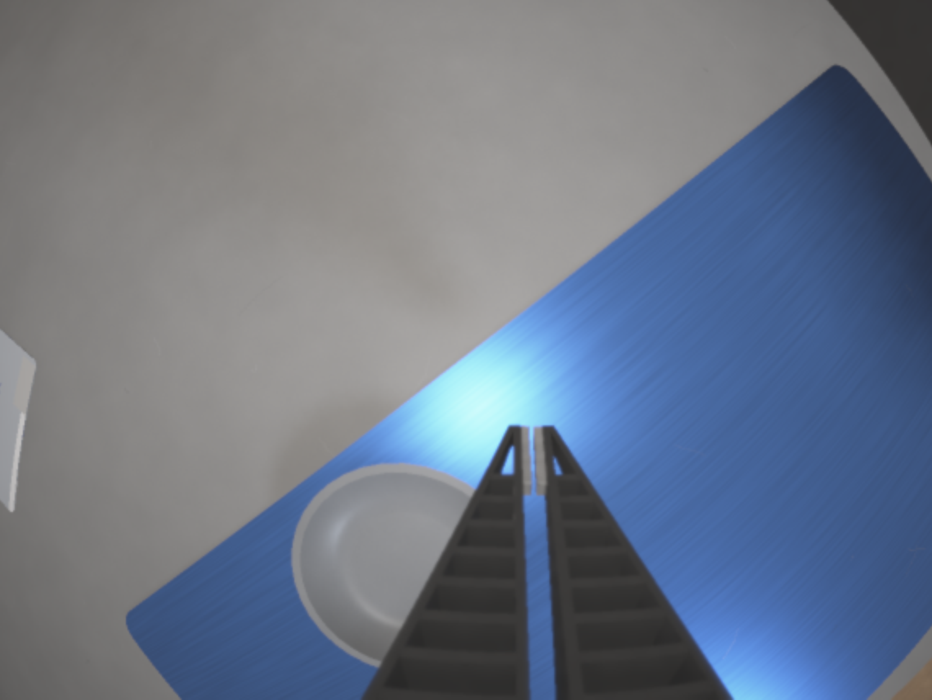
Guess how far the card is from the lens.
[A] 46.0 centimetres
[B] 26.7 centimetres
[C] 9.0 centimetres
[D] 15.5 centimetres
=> [D] 15.5 centimetres
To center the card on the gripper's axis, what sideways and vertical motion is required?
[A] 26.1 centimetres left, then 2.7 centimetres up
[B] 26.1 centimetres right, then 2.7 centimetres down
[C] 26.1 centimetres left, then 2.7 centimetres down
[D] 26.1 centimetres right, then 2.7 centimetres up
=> [C] 26.1 centimetres left, then 2.7 centimetres down
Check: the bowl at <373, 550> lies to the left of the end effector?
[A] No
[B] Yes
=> [B] Yes
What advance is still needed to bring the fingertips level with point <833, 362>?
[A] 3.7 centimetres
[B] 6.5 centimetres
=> [A] 3.7 centimetres
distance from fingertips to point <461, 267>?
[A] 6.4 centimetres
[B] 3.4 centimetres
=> [A] 6.4 centimetres
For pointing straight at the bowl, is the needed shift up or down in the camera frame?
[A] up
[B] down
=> [B] down
